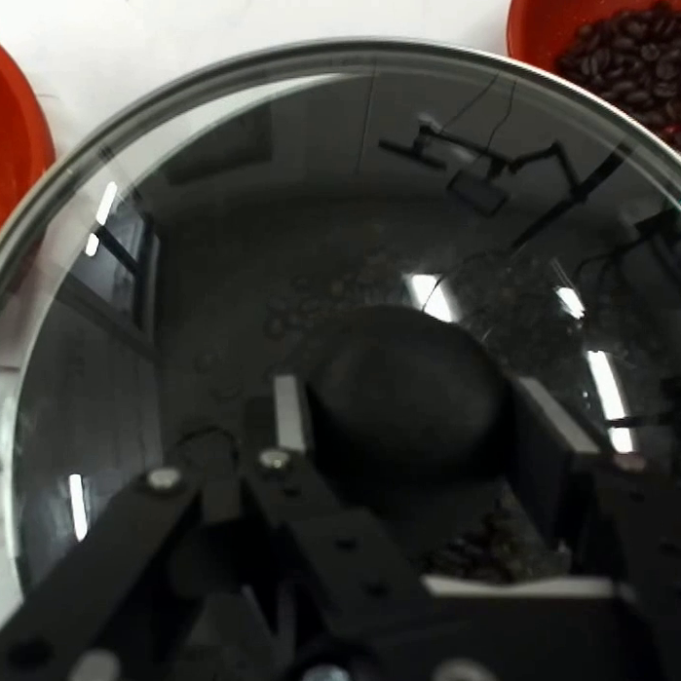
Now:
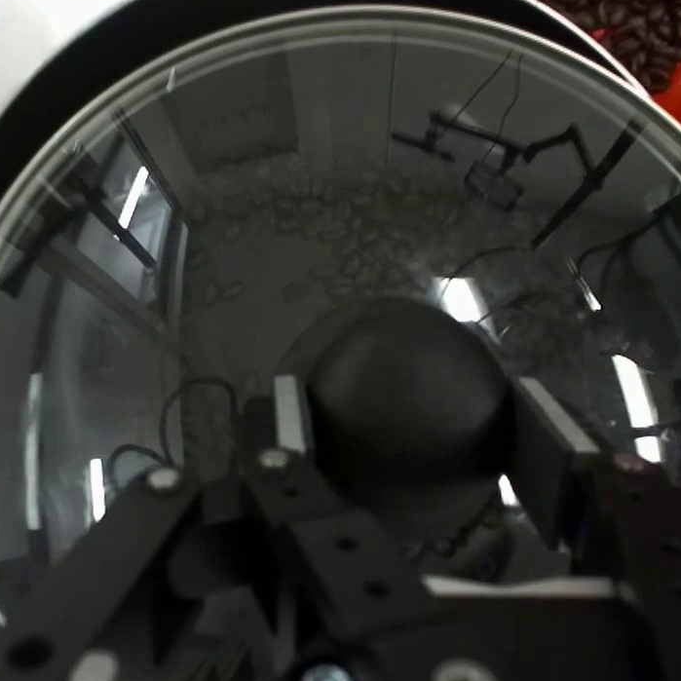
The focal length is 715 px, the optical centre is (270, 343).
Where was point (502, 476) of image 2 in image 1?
moved
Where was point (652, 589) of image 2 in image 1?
on the gripper
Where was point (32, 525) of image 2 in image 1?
hidden
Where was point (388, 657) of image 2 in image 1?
on the gripper
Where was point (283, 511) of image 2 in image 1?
on the gripper
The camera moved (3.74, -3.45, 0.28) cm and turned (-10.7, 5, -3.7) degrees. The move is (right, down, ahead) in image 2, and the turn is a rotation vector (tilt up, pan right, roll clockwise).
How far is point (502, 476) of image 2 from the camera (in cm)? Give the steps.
Same point in image 1: it moved, so can't triangulate
Estimated depth: about 16.3 cm
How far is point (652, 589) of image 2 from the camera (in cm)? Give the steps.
Same point in image 1: it moves with the camera, so can't triangulate
Estimated depth: about 8.9 cm
